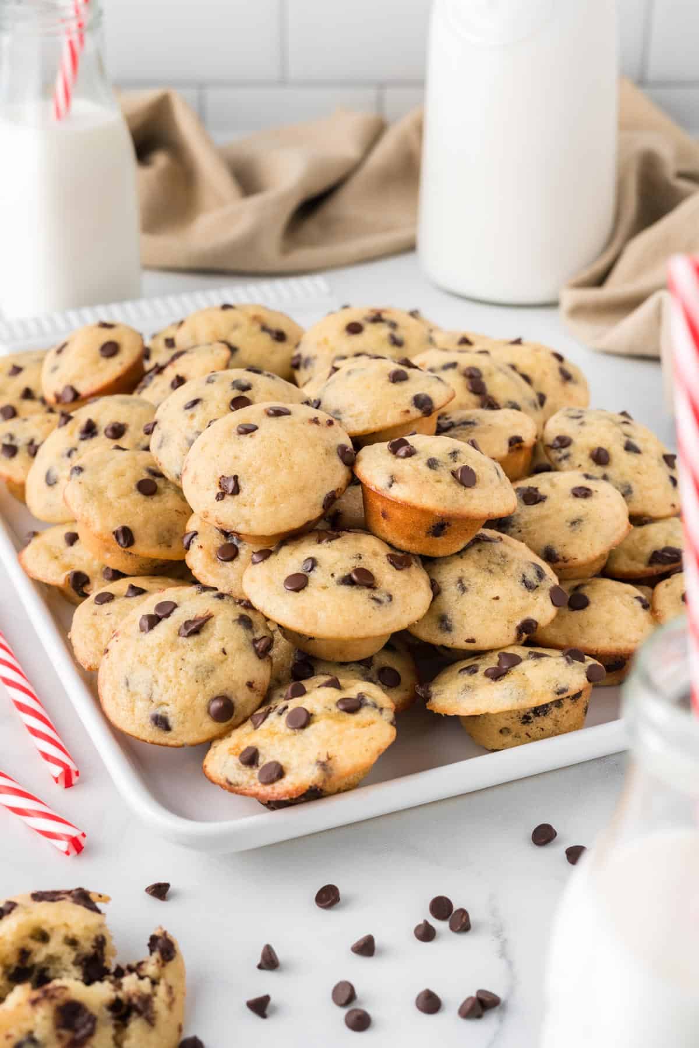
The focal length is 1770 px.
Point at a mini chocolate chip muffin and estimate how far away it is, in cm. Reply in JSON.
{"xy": [306, 745], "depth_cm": 45.4}
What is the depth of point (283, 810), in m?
0.45
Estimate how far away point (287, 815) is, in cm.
44.8
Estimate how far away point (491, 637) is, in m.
0.49
